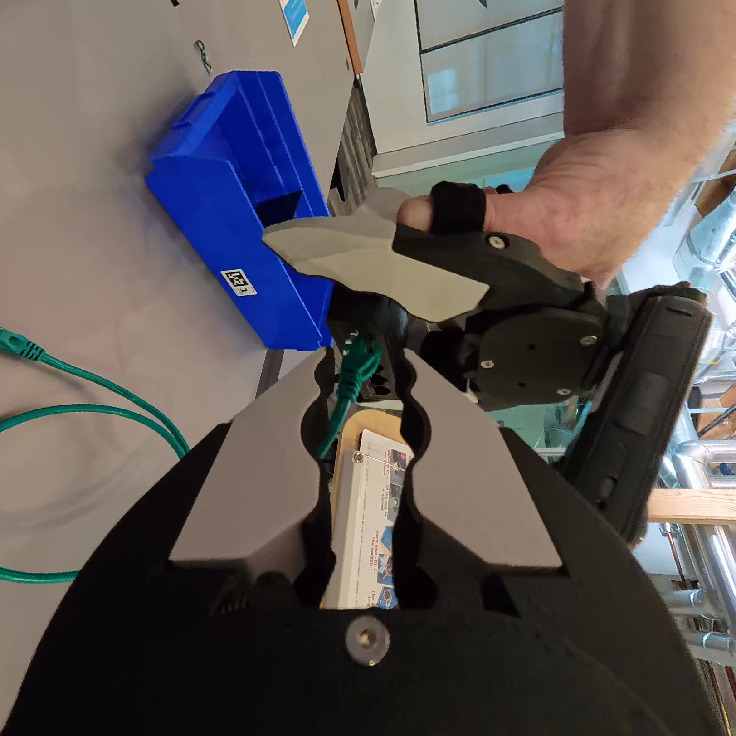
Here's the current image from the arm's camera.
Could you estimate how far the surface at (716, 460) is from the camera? Measured from the camera, the surface at (716, 460) is 254.5 centimetres away.
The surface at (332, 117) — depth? The distance between the lens and the surface at (332, 117) is 118.8 centimetres.
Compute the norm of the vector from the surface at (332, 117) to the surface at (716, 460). distance from the surface at (332, 117) to the surface at (716, 460) is roughly 322.7 centimetres
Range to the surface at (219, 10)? The range from the camera to the surface at (219, 10) is 63.0 centimetres.
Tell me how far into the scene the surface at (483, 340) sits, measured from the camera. The depth of the surface at (483, 340) is 16.2 centimetres.
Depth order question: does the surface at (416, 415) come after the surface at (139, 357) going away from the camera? No
